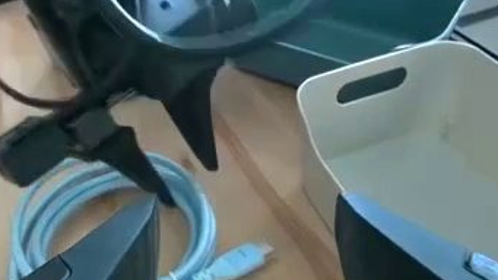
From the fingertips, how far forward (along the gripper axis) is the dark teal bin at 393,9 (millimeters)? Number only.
380
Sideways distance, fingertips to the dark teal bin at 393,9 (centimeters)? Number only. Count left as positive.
-16.3
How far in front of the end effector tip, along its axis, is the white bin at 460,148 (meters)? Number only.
0.233
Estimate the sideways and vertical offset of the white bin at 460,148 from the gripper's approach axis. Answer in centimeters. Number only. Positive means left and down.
-17.3, 7.5
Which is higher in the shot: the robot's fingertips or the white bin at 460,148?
the white bin at 460,148
